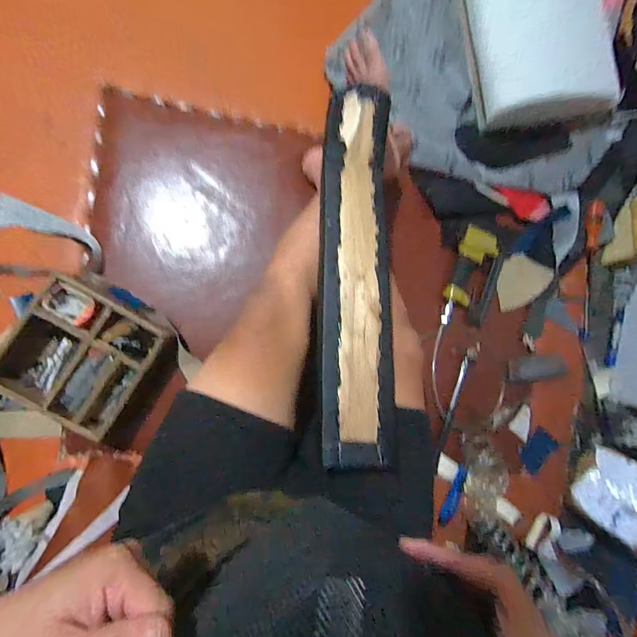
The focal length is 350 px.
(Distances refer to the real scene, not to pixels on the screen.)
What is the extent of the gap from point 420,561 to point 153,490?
1.086ft

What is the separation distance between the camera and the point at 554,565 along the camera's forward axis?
0.789 metres

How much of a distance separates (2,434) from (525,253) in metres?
1.142

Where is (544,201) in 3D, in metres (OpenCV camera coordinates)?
(0.512, -0.265, 0.787)

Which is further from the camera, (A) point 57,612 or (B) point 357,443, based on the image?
(B) point 357,443

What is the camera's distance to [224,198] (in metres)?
0.734

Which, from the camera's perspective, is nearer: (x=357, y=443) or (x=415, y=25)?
(x=357, y=443)

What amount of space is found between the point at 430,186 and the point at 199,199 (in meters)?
0.513

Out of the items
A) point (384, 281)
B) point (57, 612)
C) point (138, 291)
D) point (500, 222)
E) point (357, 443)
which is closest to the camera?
point (57, 612)

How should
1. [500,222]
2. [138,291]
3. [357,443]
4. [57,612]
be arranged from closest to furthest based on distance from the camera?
[57,612]
[357,443]
[138,291]
[500,222]

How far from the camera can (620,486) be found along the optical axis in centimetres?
72.6

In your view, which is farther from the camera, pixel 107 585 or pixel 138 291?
pixel 138 291

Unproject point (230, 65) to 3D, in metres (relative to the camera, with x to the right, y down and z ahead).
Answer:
(-0.220, -0.631, 0.865)

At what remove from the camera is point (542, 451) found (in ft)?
2.671

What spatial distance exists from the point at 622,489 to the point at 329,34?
1.244 m

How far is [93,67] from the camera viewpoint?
2.418ft

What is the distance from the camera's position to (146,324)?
635 millimetres

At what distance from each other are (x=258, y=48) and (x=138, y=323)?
74.8 cm

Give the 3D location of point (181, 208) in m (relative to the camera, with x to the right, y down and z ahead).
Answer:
(-0.284, -0.227, 0.721)

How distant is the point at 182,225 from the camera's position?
0.718 meters

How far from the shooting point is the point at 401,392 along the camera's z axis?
534 mm

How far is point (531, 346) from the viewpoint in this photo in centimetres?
81.4

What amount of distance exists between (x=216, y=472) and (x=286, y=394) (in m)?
0.134
